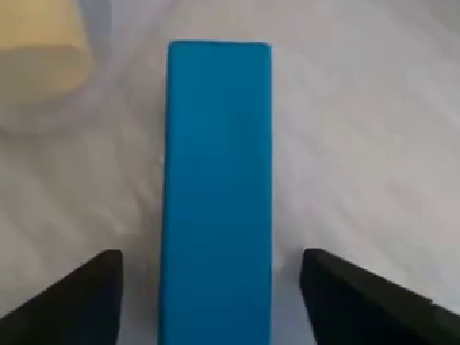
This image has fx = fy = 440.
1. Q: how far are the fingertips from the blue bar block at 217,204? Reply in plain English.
Right now, the blue bar block at 217,204 is 25 millimeters from the gripper tips.
